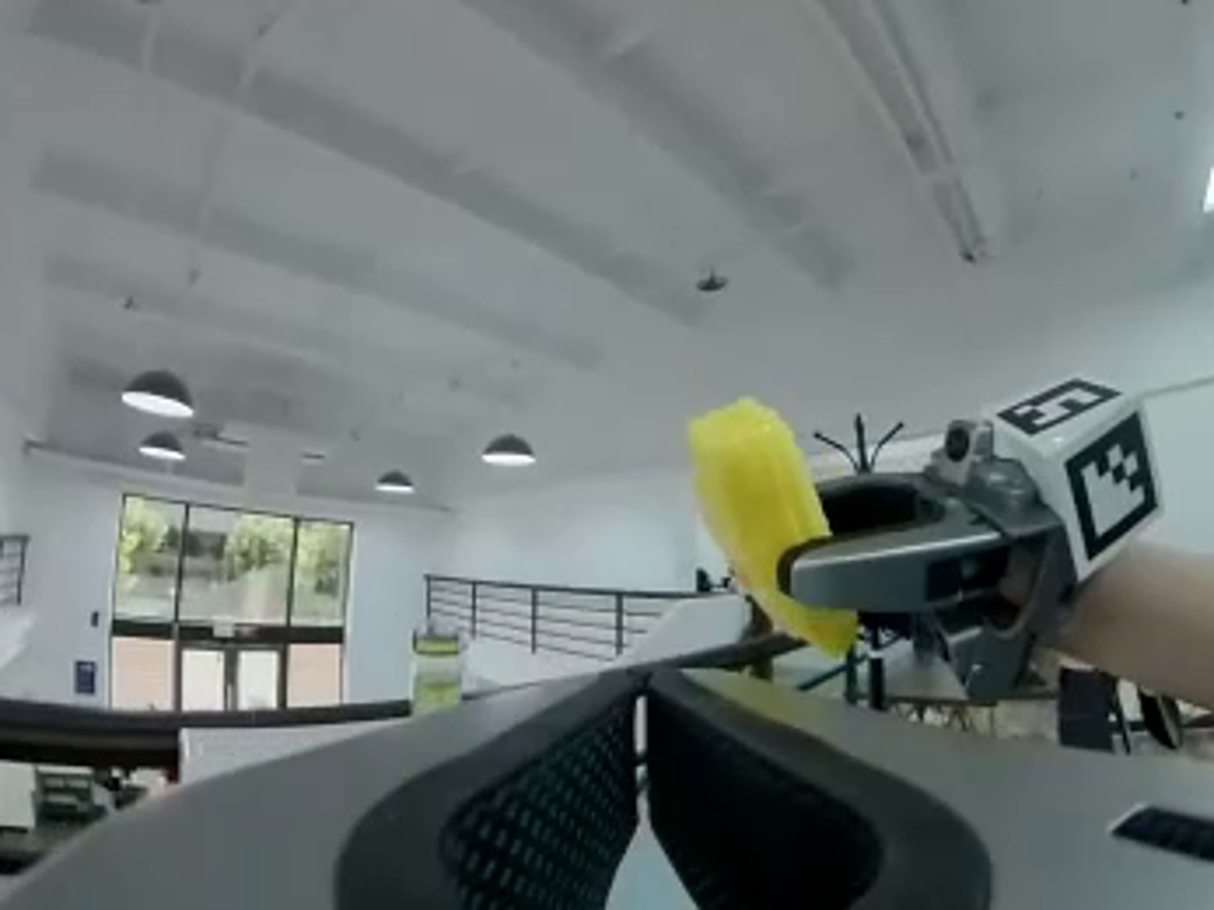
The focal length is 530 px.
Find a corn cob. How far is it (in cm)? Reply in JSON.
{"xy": [750, 512], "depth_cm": 21.2}
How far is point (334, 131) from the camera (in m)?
2.744
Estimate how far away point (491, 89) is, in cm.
263.6
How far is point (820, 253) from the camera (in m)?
4.106
